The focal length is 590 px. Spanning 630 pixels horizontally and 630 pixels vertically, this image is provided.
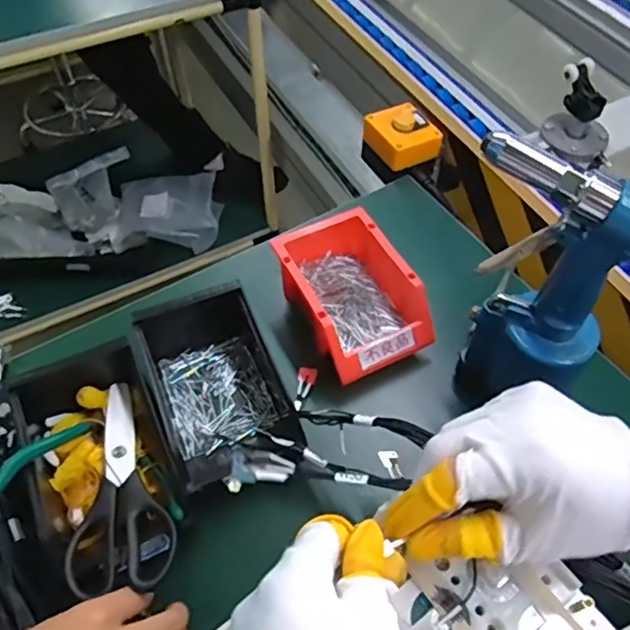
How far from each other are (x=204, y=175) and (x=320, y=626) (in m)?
1.520

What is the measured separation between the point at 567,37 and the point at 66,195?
3.910ft

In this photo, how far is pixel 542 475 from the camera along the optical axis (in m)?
0.271

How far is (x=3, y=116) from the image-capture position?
2.157 meters

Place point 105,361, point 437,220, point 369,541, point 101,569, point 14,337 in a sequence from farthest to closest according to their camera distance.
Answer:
1. point 14,337
2. point 437,220
3. point 105,361
4. point 101,569
5. point 369,541

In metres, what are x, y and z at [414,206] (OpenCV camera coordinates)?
(0.130, -0.140, 0.763)

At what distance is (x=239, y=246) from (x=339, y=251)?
44.68 inches

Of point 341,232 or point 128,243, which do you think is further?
point 128,243

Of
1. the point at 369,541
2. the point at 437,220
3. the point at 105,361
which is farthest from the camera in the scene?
the point at 437,220

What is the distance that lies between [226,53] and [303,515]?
61.59 inches

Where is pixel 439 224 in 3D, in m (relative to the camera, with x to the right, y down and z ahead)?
(0.160, -0.115, 0.751)

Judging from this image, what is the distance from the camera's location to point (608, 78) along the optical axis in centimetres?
114.0

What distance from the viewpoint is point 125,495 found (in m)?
0.468

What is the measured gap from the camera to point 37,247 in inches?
57.92

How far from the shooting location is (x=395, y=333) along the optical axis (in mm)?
568

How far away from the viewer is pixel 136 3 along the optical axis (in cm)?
114.9

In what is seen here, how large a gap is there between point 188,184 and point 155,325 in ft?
3.737

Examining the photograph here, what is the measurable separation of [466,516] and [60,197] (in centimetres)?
144.2

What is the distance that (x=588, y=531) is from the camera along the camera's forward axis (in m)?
0.287

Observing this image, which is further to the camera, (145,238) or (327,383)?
(145,238)

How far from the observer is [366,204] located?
804 mm

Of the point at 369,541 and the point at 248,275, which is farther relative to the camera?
the point at 248,275

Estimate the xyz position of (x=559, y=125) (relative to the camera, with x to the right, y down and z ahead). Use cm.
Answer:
(41.1, -31.7, 98.3)
